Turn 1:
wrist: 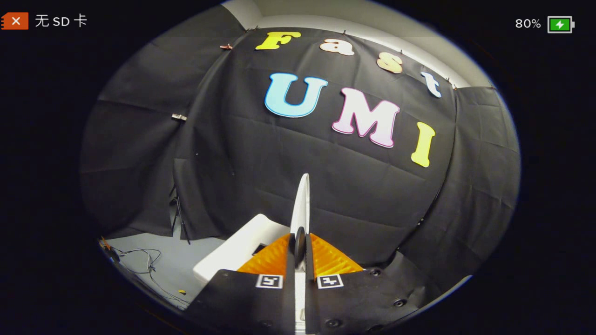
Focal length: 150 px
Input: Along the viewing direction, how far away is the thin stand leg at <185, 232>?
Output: 93.5 cm.
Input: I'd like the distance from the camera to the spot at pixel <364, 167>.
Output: 79.9 cm.
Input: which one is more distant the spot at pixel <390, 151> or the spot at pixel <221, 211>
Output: The spot at pixel <221, 211>.
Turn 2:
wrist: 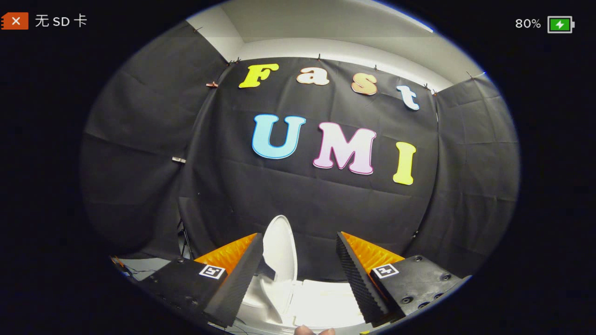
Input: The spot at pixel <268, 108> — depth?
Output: 94.6 cm.
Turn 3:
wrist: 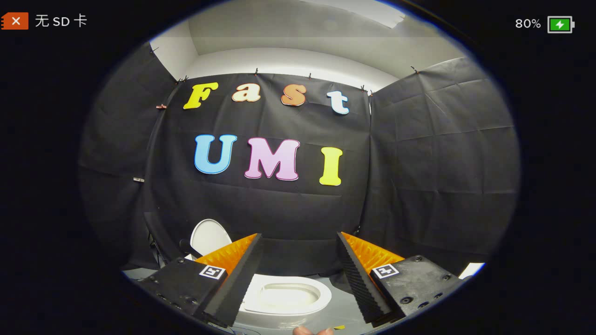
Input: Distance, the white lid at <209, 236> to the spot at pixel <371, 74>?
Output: 255.5 cm.
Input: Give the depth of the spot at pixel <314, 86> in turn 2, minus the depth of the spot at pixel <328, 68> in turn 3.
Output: -45.7 cm.
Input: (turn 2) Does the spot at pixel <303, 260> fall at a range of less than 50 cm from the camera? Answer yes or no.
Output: No.
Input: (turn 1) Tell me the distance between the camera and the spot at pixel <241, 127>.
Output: 82.2 cm.
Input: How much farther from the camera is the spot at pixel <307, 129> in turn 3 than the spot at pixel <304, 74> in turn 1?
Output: 35.5 cm.
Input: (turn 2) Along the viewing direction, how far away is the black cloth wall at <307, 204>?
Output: 89.3 cm.
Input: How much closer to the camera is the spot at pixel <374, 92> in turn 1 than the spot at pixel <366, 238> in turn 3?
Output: 29.4 cm.
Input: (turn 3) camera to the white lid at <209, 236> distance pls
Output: 43.8 cm.
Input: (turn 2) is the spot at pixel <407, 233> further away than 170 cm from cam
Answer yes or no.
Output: No.
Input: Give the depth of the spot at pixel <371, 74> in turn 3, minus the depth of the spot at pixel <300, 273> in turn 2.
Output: 65.4 cm.
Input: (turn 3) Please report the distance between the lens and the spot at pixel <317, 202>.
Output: 105.9 cm.
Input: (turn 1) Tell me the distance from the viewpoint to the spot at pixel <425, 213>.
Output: 79.4 cm.
